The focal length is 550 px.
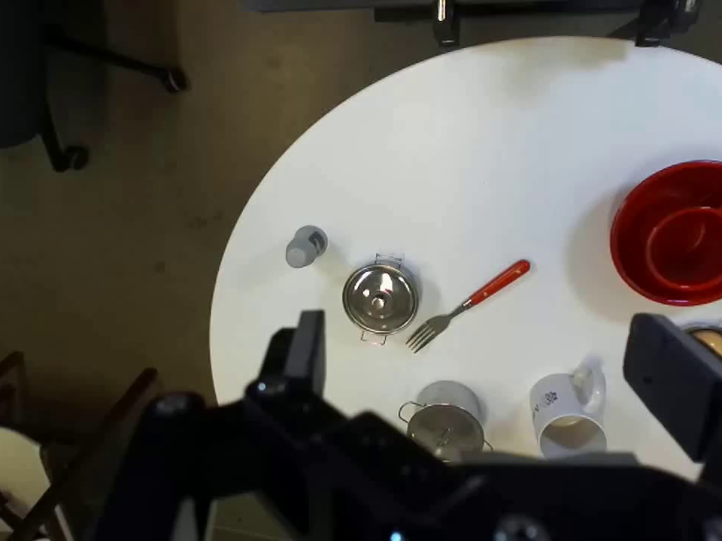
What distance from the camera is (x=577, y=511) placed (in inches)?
3.37

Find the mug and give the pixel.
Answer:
(553, 409)

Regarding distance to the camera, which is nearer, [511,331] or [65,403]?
[511,331]

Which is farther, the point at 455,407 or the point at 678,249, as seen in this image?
the point at 455,407

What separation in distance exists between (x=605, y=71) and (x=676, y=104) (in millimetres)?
86

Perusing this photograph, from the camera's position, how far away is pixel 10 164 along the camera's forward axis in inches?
76.67

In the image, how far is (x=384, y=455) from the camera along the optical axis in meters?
0.09

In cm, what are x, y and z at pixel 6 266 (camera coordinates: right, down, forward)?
(-133.6, -1.5, 210.5)

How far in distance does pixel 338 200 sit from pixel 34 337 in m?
1.95

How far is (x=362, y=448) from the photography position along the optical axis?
0.09 meters

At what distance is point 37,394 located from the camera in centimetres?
228.9

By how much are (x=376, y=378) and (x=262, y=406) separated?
71.3cm

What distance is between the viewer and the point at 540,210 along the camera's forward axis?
0.68 meters

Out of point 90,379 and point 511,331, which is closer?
point 511,331

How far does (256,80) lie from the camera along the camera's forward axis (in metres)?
1.64

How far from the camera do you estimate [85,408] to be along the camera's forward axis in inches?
88.59

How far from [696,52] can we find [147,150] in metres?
1.57

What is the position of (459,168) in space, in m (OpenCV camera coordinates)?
(0.122, -0.126, 0.682)
